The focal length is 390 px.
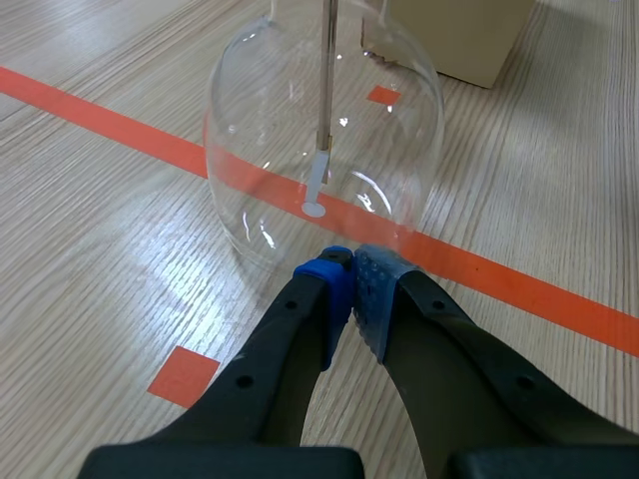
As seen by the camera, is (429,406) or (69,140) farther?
(69,140)

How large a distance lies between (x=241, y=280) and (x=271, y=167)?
0.224 ft

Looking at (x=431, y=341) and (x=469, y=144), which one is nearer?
(x=431, y=341)

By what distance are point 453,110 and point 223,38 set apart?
180mm

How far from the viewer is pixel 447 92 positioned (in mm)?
272

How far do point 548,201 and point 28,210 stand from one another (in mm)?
273

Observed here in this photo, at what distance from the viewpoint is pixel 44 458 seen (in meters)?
0.13

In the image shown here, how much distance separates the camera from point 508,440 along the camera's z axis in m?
0.07

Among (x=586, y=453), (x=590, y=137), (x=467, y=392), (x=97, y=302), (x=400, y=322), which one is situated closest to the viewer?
(x=586, y=453)

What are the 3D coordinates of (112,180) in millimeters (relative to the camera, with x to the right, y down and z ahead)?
(-112, -36, 208)

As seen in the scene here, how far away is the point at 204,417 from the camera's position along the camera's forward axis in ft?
0.24

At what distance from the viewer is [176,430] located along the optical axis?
0.07 m

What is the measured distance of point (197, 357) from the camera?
0.16 m

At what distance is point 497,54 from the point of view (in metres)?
0.26

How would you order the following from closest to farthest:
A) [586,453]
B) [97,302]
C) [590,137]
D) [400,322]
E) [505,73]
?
[586,453]
[400,322]
[97,302]
[590,137]
[505,73]

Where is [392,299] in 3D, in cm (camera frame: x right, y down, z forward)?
(2.2, 1.6, 12.2)

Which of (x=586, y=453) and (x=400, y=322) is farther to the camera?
(x=400, y=322)

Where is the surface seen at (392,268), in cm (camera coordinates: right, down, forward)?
(2.3, 0.7, 12.6)

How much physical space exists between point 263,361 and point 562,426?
59 mm

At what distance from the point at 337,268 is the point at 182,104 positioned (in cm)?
17.8

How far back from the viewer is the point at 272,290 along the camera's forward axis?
0.573ft

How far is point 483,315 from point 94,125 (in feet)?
0.79

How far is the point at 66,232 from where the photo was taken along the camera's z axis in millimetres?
187
